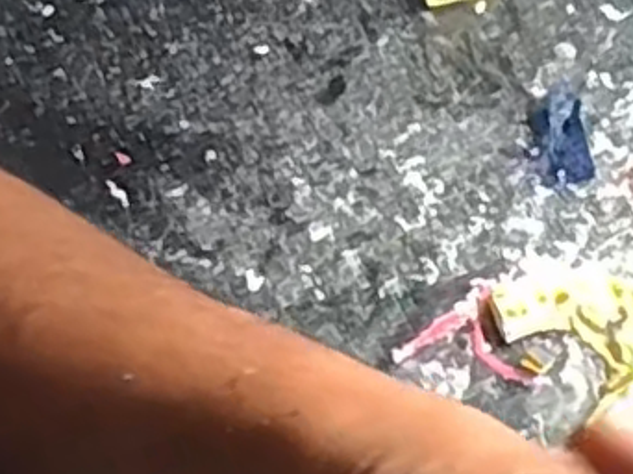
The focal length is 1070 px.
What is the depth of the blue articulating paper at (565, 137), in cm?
39.0
